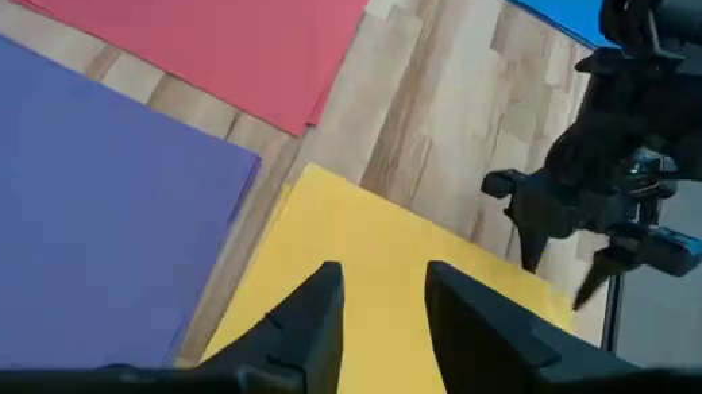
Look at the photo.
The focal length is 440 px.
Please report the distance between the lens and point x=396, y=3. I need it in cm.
54.9 cm.
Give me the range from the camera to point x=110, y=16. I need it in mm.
430 mm.
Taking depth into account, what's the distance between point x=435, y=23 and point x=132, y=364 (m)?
0.499 m.
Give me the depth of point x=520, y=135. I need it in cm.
54.3 cm.
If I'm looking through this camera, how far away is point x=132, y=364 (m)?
0.335 m.
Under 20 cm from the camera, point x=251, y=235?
No.
